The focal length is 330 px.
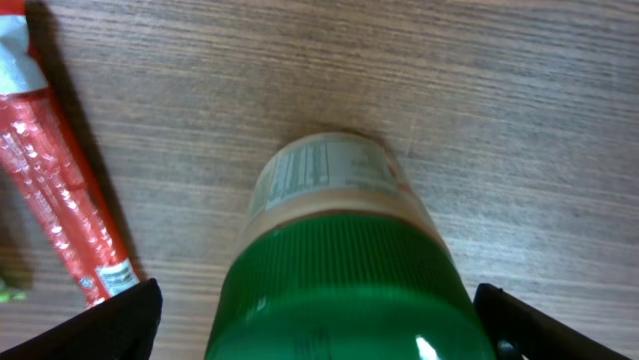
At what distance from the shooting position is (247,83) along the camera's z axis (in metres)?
0.123

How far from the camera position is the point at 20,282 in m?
0.171

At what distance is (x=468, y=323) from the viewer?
65mm

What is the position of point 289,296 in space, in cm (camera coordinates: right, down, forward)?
(-0.5, 2.2, 6.2)

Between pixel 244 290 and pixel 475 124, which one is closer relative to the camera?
pixel 244 290

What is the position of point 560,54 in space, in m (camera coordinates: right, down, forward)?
(0.090, -0.046, 0.118)

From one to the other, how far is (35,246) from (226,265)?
0.094 m

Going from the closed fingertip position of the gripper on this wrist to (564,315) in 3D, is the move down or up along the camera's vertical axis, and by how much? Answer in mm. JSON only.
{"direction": "down", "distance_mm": 43}

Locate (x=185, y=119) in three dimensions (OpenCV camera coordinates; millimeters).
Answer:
(-52, -24, 129)

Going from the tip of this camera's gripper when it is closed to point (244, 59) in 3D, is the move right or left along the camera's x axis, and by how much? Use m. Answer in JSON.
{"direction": "left", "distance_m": 0.026}

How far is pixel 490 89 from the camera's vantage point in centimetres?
12.4

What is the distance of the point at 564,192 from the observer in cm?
14.5

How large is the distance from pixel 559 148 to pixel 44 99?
0.202 m

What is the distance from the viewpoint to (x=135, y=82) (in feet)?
0.402

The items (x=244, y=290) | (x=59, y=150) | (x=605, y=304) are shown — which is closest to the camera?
(x=244, y=290)

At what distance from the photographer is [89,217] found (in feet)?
0.462

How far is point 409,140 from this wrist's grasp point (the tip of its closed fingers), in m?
0.075

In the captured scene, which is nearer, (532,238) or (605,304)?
(532,238)

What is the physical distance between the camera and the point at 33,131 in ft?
0.388

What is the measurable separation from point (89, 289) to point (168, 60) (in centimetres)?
12.5

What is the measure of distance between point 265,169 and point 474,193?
3.69 inches

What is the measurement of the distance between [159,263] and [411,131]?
0.138 metres

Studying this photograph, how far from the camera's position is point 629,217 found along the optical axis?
151 millimetres

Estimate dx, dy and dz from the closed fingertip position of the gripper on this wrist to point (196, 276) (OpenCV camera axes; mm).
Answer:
(-63, 16, 74)

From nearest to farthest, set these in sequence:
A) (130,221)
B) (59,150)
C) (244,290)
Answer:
(244,290) < (59,150) < (130,221)

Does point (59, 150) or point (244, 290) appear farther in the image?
point (59, 150)
